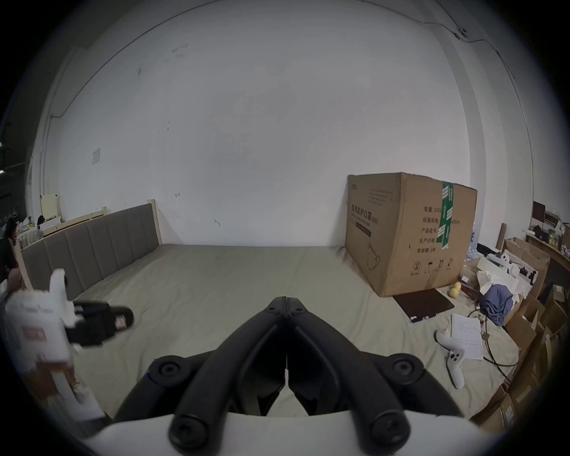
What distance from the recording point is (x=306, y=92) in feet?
2.95

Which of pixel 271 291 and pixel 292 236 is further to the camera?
pixel 292 236

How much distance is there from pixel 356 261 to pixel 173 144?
151.9cm

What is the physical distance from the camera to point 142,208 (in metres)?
0.99

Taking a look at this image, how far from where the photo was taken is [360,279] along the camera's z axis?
0.74 metres

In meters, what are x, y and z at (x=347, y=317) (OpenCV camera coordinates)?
(0.217, 0.308, 0.507)

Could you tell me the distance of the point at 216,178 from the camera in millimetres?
1087

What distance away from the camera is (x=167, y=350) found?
33.0 centimetres

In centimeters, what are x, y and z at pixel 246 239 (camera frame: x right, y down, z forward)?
(-27.3, 8.2, 119.9)

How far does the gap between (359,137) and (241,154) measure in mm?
806

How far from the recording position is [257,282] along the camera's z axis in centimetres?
74.1

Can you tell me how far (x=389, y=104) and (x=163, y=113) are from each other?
177.3cm

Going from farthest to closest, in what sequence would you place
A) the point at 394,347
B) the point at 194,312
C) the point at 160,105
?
the point at 160,105 → the point at 194,312 → the point at 394,347

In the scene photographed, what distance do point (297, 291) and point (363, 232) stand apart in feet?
1.53

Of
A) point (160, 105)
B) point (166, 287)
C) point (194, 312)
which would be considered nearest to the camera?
point (194, 312)

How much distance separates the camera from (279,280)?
29.56 inches

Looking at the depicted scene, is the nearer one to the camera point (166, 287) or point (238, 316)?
point (238, 316)

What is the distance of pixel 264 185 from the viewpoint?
1094 millimetres

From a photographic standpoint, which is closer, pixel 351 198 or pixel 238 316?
pixel 238 316

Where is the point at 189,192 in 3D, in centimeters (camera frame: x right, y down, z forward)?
(-70.6, -26.5, 111.7)

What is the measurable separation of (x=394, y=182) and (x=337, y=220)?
636 mm

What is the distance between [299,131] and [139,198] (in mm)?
1437

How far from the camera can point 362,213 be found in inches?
33.19
